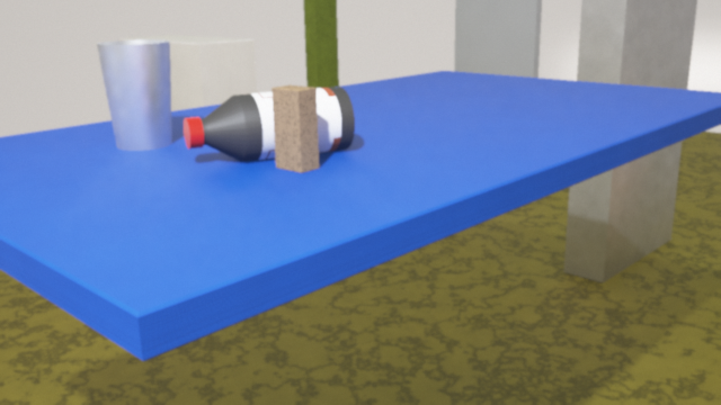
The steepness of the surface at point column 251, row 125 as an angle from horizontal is 76 degrees.
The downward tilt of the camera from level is 17 degrees.
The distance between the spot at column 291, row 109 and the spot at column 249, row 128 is 5.3 cm.
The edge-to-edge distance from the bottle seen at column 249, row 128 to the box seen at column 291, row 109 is 0.5 cm.
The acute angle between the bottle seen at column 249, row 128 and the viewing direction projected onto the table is 65 degrees.
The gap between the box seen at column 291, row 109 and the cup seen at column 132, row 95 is 16.8 cm.
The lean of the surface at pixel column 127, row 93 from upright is 4 degrees.
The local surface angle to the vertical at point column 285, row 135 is 0 degrees.
